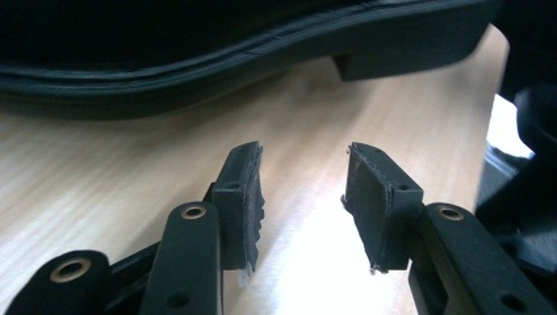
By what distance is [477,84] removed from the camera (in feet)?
0.84

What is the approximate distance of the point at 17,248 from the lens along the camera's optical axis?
4.66 inches

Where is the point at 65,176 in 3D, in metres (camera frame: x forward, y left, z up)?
(0.136, 0.102, -0.009)

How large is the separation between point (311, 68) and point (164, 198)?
0.453 feet

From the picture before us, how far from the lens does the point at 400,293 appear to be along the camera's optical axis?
15.1 cm

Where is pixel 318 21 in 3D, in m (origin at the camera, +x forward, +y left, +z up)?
(0.117, -0.016, 0.056)

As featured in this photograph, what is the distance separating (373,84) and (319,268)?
0.15 m

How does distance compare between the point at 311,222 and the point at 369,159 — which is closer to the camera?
the point at 369,159

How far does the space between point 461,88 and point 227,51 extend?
0.22 metres

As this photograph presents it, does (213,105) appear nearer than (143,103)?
No

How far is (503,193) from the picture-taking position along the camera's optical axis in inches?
12.97

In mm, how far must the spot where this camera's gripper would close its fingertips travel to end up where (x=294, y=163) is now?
58

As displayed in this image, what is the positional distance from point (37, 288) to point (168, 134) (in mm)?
113

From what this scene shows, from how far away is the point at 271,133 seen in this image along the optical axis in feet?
0.58

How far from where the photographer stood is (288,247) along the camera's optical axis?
14.7 centimetres

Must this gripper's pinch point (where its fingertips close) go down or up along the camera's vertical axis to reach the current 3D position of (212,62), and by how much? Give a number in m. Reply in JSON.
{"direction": "up", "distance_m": 0.047}

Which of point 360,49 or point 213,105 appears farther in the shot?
point 213,105

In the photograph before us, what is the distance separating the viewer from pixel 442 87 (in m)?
0.24

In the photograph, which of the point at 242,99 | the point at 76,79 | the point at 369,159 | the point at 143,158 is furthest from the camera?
the point at 242,99

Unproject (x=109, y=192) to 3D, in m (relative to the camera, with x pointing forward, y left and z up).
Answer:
(0.137, 0.082, -0.017)

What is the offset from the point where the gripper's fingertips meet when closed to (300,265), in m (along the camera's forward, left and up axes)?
(0.031, -0.001, -0.047)

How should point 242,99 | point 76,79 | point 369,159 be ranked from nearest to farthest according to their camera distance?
point 369,159 < point 76,79 < point 242,99

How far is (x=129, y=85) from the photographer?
0.376 ft

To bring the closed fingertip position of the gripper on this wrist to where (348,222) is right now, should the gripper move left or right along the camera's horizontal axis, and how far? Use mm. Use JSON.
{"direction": "right", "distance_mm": 30}

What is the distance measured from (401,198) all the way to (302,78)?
14.7 cm

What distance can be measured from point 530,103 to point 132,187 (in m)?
0.33

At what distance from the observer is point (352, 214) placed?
0.10 meters
